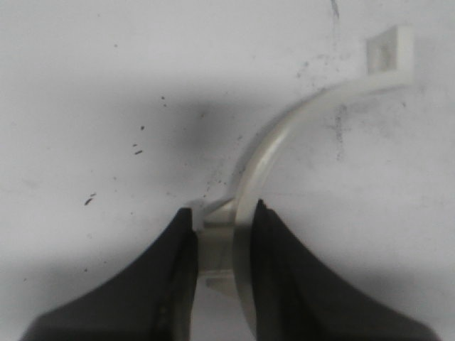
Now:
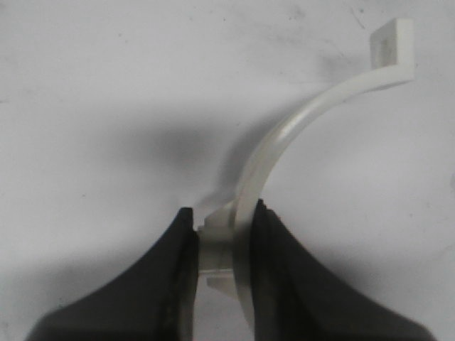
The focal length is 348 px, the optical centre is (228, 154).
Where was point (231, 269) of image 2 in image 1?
moved
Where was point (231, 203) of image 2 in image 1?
moved
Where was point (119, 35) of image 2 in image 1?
out of view
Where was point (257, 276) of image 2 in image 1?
on the gripper
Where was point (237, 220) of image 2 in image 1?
moved
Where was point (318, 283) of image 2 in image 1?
on the gripper
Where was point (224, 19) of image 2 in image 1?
out of view
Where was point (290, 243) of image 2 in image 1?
on the gripper
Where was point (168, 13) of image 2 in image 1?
out of view
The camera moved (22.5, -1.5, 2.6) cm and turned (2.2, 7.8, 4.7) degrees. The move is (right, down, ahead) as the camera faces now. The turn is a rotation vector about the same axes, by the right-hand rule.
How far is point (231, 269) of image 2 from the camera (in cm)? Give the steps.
In image 1: it moved, so can't triangulate
Estimated depth ≈ 12.7 cm
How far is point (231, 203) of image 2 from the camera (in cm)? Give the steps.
In image 1: it moved, so can't triangulate
Estimated depth ≈ 13.0 cm
